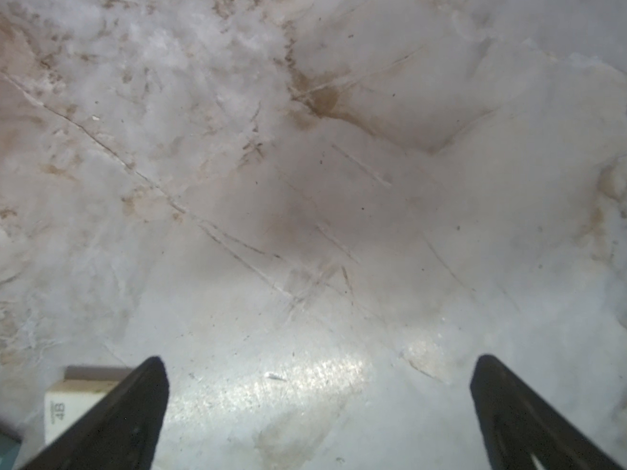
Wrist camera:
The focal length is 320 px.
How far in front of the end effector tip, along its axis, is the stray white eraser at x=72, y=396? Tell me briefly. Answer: Approx. 1.0 inches.
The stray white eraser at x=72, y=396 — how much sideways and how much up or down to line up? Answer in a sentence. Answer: Move the gripper 4.3 inches to the left and 2.0 inches down.
